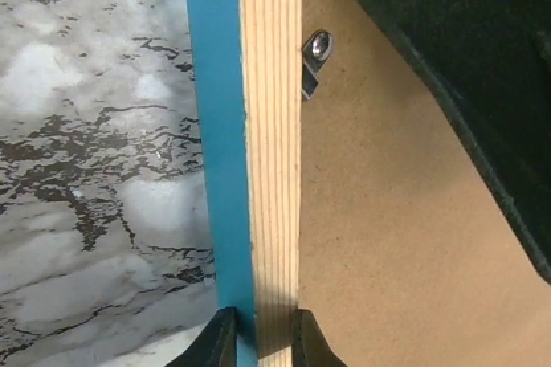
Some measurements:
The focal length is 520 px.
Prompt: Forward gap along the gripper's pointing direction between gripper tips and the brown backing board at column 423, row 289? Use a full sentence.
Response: Projected onto the approach axis, the distance from the fingertips to the brown backing board at column 423, row 289 comes to 4.1 cm.

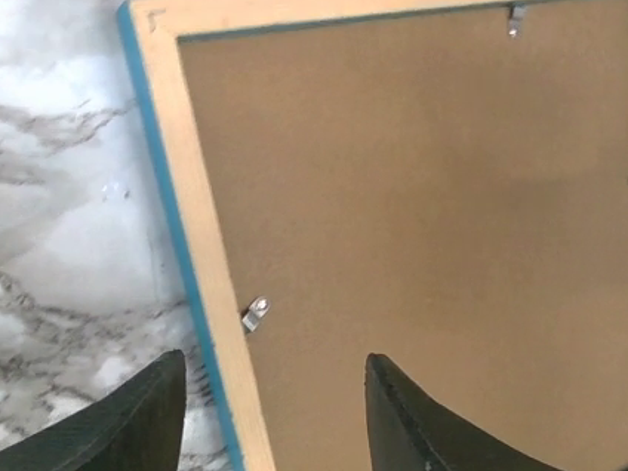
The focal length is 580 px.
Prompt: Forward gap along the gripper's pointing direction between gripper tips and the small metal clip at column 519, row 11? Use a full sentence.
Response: Projected onto the approach axis, the distance from the fingertips to the small metal clip at column 519, row 11 comes to 23.7 cm.

